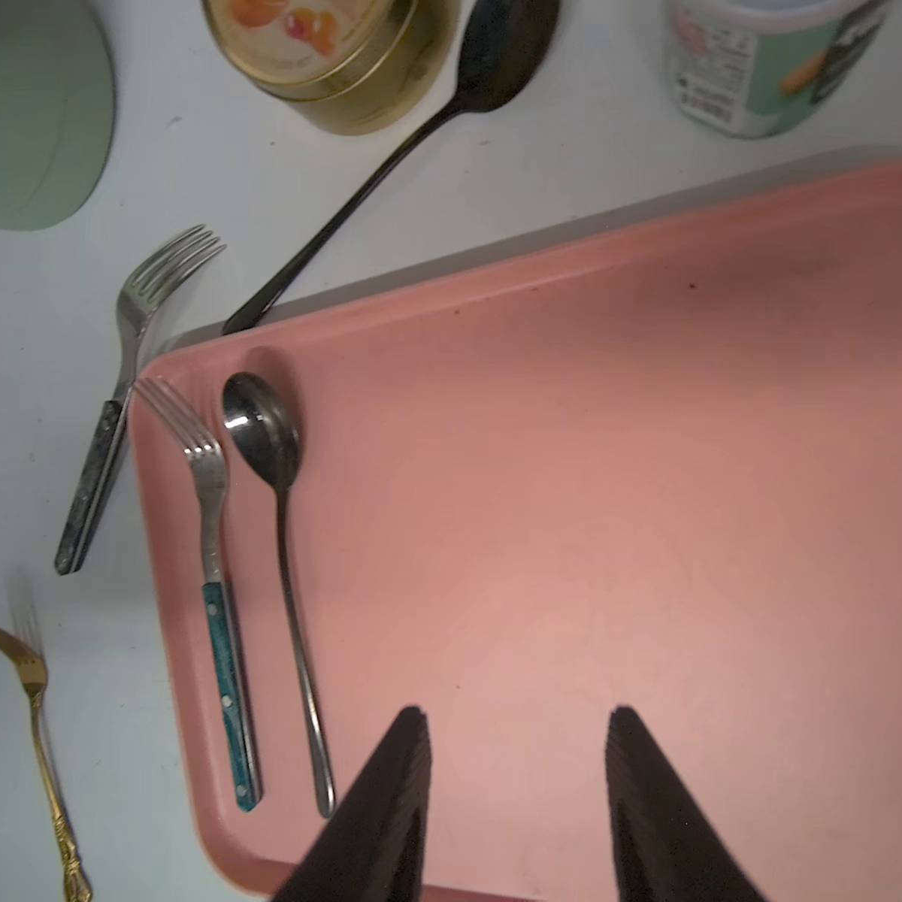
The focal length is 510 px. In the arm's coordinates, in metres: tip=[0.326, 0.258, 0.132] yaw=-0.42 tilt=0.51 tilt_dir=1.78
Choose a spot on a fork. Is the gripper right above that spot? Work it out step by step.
Fork: at (179, 258)
Spot straight below the gripper: (608, 562)
Gap right in the image ≈ -0.225 m
Gap up in the image ≈ 0.131 m
Image right, in the arm's axes = (cos(yaw), sin(yaw)) = (cos(-0.42), sin(-0.42)) = (0.913, -0.408)
Image up, in the arm's axes = (-sin(yaw), cos(yaw)) = (0.408, 0.913)
Move = gap right * image right + gap up * image up = -0.225 * (0.913, -0.408) + 0.131 * (0.408, 0.913) = (-0.152, 0.211) m
Target = tip + move = (0.326, 0.258) + (-0.152, 0.211) = (0.174, 0.469) m
Length of the move = sqrt((-0.152)^2 + 0.211^2) = 0.260 m
Lined up (within 0.02 m)? 0.260 >= 0.02, so no
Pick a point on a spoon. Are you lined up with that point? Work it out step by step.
Spoon: at (494, 86)
Spot straight below the gripper: (608, 562)
Gap right in the image ≈ -0.048 m
Gap up in the image ≈ 0.179 m
Image right, in the arm's axes = (cos(yaw), sin(yaw)) = (cos(-0.42), sin(-0.42)) = (0.913, -0.408)
Image up, in the arm's axes = (-sin(yaw), cos(yaw)) = (0.408, 0.913)
Move = gap right * image right + gap up * image up = -0.048 * (0.913, -0.408) + 0.179 * (0.408, 0.913) = (0.029, 0.183) m
Target = tip + move = (0.326, 0.258) + (0.029, 0.183) = (0.355, 0.441) m
Length of the move = sqrt(0.029^2 + 0.183^2) = 0.185 m
Lined up (within 0.02 m)? 0.185 >= 0.02, so no
